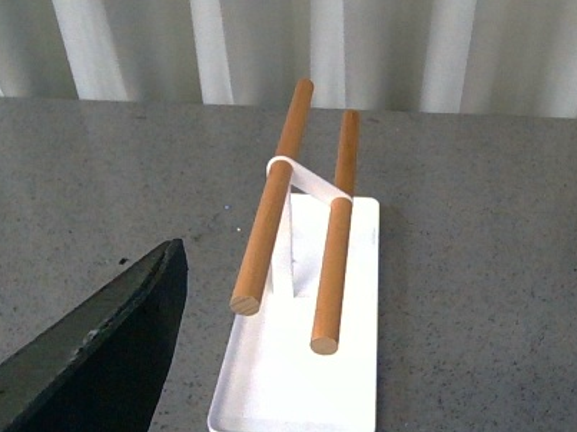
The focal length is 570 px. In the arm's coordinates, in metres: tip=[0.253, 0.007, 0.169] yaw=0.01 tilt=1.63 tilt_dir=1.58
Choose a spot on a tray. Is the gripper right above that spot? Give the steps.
Tray: at (298, 379)
Going straight down, the gripper lands: below the image
Gap right in the image ≈ -0.045 m
Gap up in the image ≈ 0.190 m
Image right, in the arm's axes = (cos(yaw), sin(yaw)) = (cos(0.01), sin(0.01)) = (1.000, 0.010)
Image up, in the arm's axes = (-sin(yaw), cos(yaw)) = (-0.010, 1.000)
Move = gap right × image right + gap up × image up = -0.045 × (1.000, 0.010) + 0.190 × (-0.010, 1.000) = (-0.047, 0.190) m
Goal = tip + move = (0.253, 0.007) + (-0.047, 0.190) = (0.206, 0.197) m
Length of the move = √((-0.047)² + 0.190²) = 0.196 m
Lined up (within 0.02 m)? 0.196 ≥ 0.02, so no
